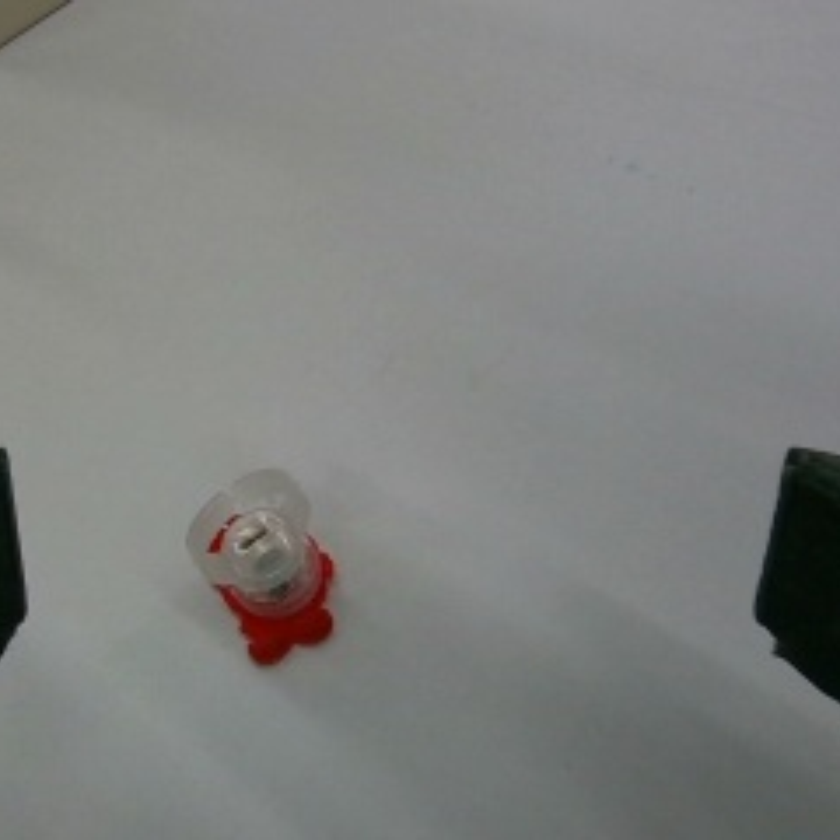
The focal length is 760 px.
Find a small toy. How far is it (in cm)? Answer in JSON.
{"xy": [260, 554], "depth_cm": 12.6}
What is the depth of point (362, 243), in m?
0.18
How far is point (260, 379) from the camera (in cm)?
16.1
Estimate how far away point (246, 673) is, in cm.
12.7
